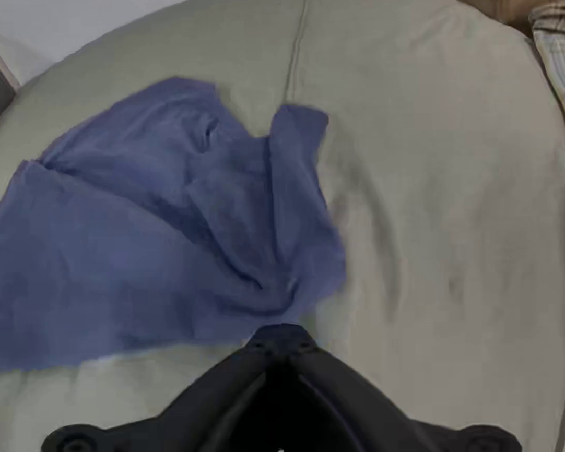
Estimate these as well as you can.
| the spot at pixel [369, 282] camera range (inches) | 7 |
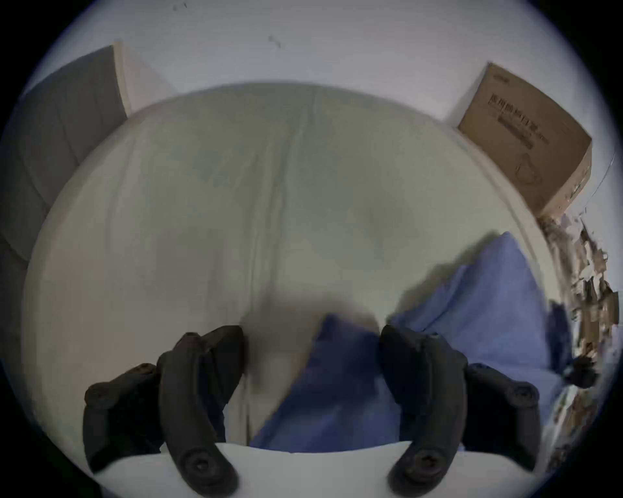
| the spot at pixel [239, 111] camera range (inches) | 11 |
